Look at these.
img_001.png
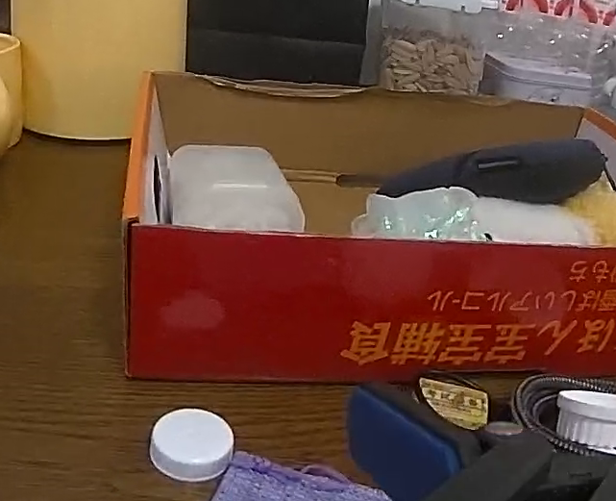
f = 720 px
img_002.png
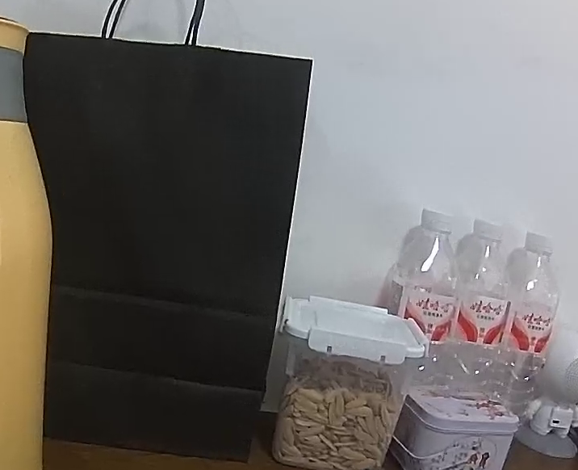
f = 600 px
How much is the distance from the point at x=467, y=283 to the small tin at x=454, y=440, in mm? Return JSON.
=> {"value_mm": 166}
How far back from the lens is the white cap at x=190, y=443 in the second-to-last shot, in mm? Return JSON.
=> {"value_mm": 245}
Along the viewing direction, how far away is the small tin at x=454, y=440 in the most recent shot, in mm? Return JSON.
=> {"value_mm": 500}
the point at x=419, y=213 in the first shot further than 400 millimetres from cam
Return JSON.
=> {"value": false}
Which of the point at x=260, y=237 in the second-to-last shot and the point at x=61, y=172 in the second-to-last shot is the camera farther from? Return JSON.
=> {"value": "point at x=61, y=172 in the second-to-last shot"}
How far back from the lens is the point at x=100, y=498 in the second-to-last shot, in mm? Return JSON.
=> {"value_mm": 226}
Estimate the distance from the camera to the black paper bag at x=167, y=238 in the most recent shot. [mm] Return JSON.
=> {"value_mm": 459}
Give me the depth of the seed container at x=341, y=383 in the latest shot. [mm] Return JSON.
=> {"value_mm": 475}
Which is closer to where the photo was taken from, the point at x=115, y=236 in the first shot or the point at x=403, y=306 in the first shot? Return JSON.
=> {"value": "point at x=403, y=306 in the first shot"}
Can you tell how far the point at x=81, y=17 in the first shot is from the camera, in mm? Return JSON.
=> {"value_mm": 475}
